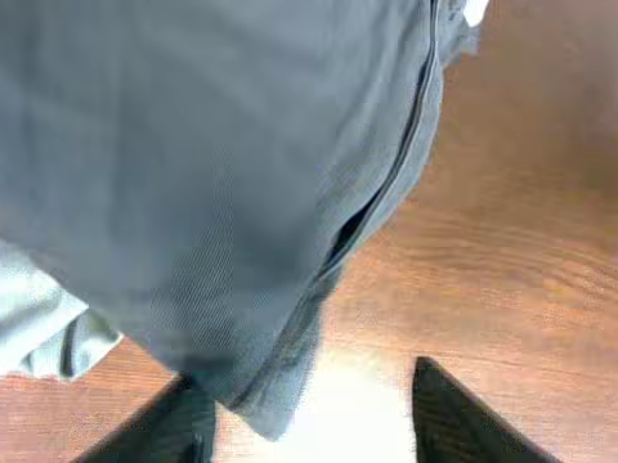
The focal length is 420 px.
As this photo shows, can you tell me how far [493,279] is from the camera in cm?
30.5

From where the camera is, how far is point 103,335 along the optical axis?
206 mm

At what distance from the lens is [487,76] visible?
290 millimetres

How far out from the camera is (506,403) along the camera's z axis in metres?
0.321

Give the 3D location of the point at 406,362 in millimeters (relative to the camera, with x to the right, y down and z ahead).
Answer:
(66, 88, 281)

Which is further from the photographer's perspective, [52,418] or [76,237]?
[52,418]

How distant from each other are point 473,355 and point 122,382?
0.234 metres

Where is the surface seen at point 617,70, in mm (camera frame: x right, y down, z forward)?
(259, -136, 342)

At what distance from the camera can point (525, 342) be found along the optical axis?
324 mm

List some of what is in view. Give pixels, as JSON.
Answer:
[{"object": "grey cloth", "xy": [161, 167]}]

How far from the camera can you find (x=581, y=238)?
34.0 centimetres

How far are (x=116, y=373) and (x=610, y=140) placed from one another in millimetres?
405

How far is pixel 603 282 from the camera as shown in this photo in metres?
0.355

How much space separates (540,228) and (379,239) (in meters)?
0.147

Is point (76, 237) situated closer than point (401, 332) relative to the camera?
Yes

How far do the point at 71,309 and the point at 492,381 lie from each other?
28.7 centimetres

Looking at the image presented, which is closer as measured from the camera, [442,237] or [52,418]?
[52,418]

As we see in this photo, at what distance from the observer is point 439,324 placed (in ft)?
0.950
